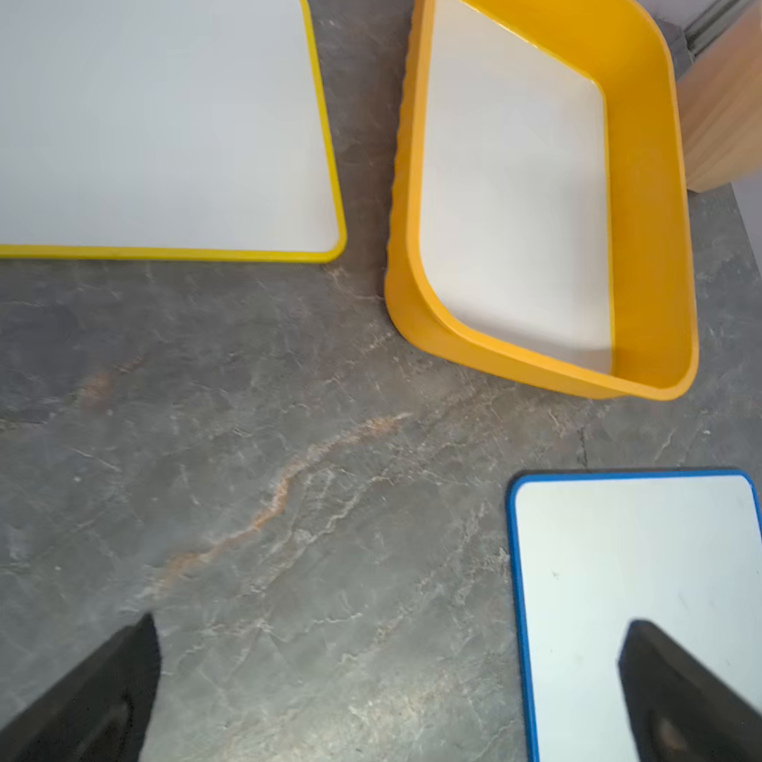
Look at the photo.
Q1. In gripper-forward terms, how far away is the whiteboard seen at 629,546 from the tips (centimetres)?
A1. 22.0

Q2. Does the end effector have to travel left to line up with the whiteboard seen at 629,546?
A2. no

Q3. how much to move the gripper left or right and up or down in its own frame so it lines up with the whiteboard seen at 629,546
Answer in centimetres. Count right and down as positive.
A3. 20.2, 19.0

